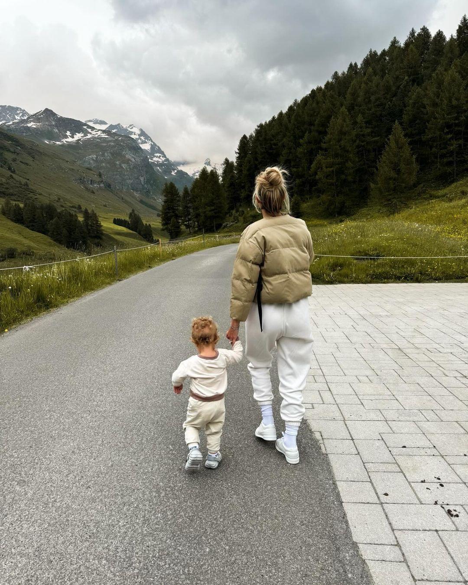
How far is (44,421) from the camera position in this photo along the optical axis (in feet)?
11.2

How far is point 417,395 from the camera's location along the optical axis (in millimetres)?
3756

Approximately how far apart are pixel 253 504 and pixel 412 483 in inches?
44.0

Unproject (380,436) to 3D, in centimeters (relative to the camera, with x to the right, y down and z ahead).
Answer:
(125, 123, 303)

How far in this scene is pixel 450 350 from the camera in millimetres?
5102

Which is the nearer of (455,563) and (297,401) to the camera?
(455,563)

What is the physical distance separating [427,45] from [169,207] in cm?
6257

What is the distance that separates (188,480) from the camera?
102 inches

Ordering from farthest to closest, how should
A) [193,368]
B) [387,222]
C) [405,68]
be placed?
[405,68], [387,222], [193,368]

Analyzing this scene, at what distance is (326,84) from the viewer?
75.7 m

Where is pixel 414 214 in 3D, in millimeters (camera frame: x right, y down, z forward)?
(17285, -7449, 34031)

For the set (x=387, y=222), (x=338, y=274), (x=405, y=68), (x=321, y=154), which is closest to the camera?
(x=338, y=274)

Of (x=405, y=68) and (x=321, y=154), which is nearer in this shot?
(x=321, y=154)

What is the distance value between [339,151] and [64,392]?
5299cm

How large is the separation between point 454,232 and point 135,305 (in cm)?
2021

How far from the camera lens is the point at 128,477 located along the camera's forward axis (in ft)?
8.61

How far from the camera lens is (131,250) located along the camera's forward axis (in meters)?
17.2

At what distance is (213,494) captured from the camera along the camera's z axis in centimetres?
243

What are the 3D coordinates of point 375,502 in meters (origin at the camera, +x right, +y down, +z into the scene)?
(0.92, 1.36, 2.31)

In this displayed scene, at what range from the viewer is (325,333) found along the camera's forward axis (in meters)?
6.11

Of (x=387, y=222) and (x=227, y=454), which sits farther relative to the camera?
(x=387, y=222)

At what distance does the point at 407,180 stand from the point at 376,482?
4667cm

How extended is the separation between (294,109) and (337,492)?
79.3m
